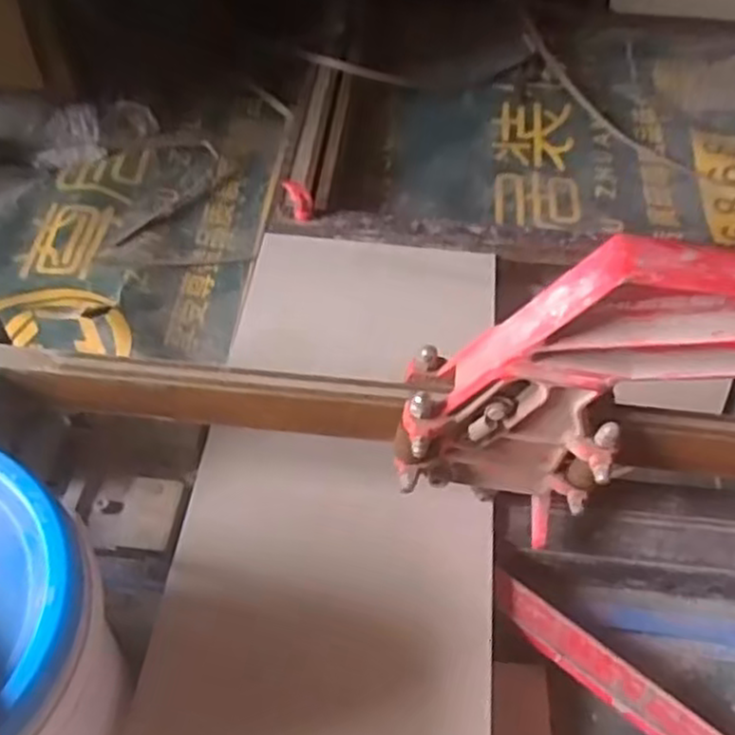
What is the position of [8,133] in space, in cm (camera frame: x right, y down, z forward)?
(-40.6, -25.0, 88.1)

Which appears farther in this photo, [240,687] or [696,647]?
[696,647]

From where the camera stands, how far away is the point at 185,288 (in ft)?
2.507

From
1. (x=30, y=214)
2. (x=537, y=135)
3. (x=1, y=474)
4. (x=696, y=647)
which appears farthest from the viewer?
(x=537, y=135)

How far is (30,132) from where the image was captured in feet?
2.888

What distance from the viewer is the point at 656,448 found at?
47.7 centimetres

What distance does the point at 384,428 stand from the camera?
0.487m

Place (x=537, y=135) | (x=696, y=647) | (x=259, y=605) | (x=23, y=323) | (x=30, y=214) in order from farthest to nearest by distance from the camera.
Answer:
(x=537, y=135) > (x=30, y=214) > (x=23, y=323) > (x=696, y=647) > (x=259, y=605)

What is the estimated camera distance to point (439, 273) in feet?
2.433

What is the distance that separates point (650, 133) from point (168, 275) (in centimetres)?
61.1

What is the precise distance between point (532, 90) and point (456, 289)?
0.410 meters

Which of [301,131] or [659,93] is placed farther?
[659,93]

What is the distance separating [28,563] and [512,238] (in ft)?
1.785

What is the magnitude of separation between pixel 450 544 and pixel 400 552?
3.7cm

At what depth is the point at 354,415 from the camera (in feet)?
1.576

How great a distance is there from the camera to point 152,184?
86.9 cm

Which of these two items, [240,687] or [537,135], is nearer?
[240,687]

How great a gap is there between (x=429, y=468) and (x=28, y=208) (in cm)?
57.4

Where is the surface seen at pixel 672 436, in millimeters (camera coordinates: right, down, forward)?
(192, 48, 472)

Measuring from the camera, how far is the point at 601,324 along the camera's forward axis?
1.367ft

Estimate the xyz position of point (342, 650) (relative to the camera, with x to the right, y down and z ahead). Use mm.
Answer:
(-17, 191, 462)

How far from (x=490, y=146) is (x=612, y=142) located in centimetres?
14.5

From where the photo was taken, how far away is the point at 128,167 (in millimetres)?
867
